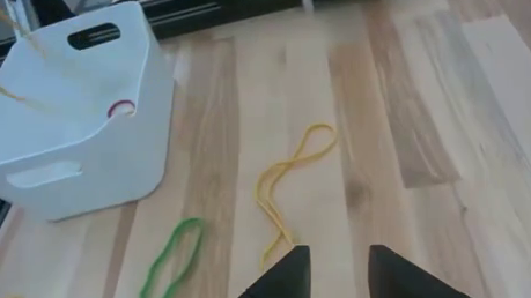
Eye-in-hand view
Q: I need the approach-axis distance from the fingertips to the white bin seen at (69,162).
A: around 6.9 in
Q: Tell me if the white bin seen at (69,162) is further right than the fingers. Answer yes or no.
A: no
